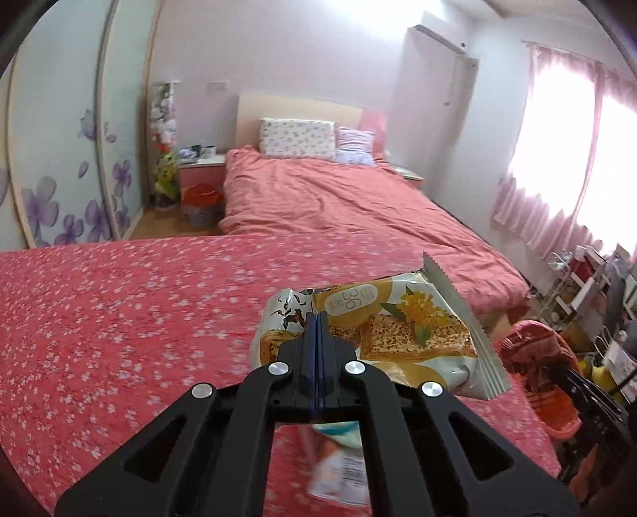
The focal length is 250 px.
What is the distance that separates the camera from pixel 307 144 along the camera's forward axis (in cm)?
196.4

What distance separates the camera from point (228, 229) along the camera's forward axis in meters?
1.045

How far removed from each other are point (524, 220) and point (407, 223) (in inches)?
68.04

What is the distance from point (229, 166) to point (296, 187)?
0.651 meters

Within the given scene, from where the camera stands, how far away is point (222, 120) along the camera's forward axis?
1.848 m

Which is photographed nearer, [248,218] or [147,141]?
[248,218]

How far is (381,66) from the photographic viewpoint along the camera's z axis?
190.3cm

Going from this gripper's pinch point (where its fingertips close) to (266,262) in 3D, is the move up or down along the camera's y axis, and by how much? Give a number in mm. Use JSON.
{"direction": "up", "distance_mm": 30}

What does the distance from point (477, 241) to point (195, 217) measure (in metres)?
2.048

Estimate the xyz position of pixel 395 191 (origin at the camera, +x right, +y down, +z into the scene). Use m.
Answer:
(0.576, -0.504, 1.712)

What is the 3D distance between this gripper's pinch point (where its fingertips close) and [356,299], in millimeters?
26

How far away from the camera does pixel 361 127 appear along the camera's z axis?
2.189m

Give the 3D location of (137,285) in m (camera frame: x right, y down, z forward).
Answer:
(-0.261, 0.038, 0.286)

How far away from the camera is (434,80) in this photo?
6.890 ft

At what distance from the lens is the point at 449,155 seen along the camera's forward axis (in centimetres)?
271.2

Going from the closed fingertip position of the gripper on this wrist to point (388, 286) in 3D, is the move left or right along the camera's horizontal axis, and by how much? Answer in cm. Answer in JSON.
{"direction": "right", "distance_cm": 4.1}

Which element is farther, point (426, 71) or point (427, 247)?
point (426, 71)

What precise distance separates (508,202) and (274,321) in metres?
2.861

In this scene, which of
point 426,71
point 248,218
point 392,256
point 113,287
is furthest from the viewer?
point 426,71

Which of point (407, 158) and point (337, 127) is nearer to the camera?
point (337, 127)

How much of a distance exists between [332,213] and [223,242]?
0.862 m

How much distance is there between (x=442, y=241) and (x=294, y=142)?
1449 millimetres

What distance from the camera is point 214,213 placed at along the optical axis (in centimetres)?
183.2

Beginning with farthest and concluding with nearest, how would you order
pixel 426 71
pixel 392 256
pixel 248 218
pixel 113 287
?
1. pixel 426 71
2. pixel 248 218
3. pixel 392 256
4. pixel 113 287

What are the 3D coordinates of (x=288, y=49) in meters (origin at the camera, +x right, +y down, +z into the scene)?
(-0.258, -1.898, 1.604)

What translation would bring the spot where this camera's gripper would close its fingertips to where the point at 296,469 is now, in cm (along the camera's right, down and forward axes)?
(-1.8, 14.6, 2.3)

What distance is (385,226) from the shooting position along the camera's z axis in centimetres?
119.8
